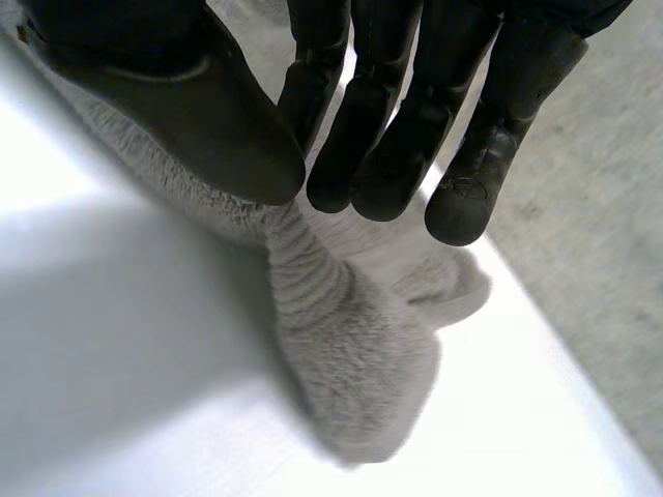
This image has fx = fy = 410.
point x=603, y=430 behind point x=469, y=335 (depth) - 14.8 centimeters
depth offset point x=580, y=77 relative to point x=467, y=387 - 27.7 centimeters
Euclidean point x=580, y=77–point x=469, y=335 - 44.5 centimeters
